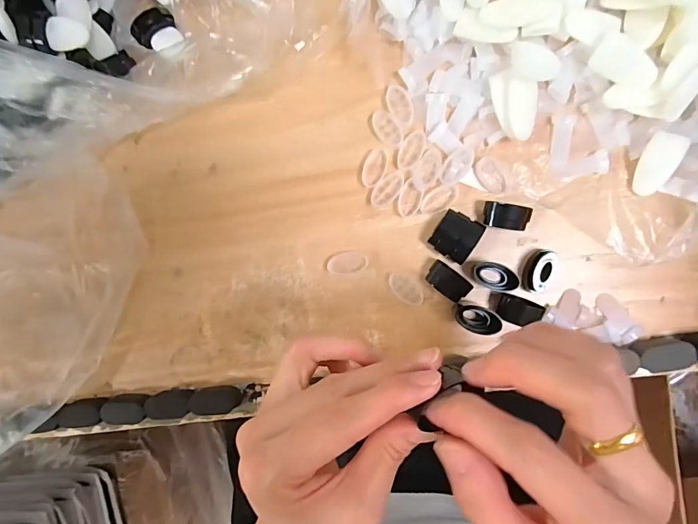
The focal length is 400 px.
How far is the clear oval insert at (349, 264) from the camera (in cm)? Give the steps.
Edge pixels: (325, 265), (368, 259)
True size ≈ 3.5 cm
Size in pixels = √((368 - 325)² + (265 - 259)²) = 43 px
Distance from the camera = focal length × true size / size in pixels = 400 × 3.5 / 43 = 32.6 cm
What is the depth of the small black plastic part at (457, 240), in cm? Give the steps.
Edge pixels: (467, 216), (443, 255)
True size ≈ 3.6 cm
Size in pixels = √((467 - 443)² + (255 - 216)²) = 46 px
Distance from the camera = focal length × true size / size in pixels = 400 × 3.6 / 46 = 31.3 cm
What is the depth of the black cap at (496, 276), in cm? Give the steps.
Edge pixels: (474, 266), (517, 287)
True size ≈ 3.7 cm
Size in pixels = √((517 - 474)² + (287 - 266)²) = 48 px
Distance from the camera = focal length × true size / size in pixels = 400 × 3.7 / 48 = 30.8 cm
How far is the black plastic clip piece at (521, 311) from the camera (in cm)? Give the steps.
Edge pixels: (489, 297), (542, 318)
True size ≈ 4.4 cm
Size in pixels = √((542 - 489)² + (318 - 297)²) = 57 px
Distance from the camera = focal length × true size / size in pixels = 400 × 4.4 / 57 = 30.9 cm
